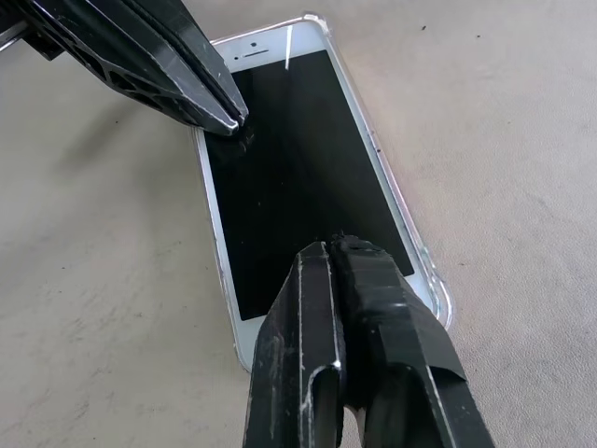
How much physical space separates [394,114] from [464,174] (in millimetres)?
32

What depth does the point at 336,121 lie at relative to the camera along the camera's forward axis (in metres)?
0.124

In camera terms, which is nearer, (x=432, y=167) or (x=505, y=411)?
(x=505, y=411)

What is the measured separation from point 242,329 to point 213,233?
0.101 feet

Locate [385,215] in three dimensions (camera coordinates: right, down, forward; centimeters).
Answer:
(2.8, -0.3, 11.1)

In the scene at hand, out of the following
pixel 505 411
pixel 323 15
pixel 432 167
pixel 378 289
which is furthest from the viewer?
pixel 323 15

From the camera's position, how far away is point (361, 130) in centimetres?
12.3

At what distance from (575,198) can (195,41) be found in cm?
12.6

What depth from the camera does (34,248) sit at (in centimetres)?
12.7

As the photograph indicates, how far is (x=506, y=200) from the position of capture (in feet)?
0.381

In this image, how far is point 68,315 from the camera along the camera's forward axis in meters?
0.119

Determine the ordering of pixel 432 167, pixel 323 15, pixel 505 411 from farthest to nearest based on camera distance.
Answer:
pixel 323 15 → pixel 432 167 → pixel 505 411

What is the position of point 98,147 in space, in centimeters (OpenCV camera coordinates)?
(-7.3, -2.8, 13.7)

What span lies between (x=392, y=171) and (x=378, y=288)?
0.206 ft

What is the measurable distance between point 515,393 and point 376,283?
61mm

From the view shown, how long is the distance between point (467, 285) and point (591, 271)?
0.116 feet

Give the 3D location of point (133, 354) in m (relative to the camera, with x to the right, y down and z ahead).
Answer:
(-0.048, 0.040, 0.111)

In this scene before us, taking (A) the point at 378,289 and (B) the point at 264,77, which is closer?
(A) the point at 378,289

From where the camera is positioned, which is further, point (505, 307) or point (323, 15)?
point (323, 15)

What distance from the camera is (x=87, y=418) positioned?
107 millimetres

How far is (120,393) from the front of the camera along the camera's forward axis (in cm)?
10.8

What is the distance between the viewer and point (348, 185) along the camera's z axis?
0.115 meters

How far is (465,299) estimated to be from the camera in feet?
0.348
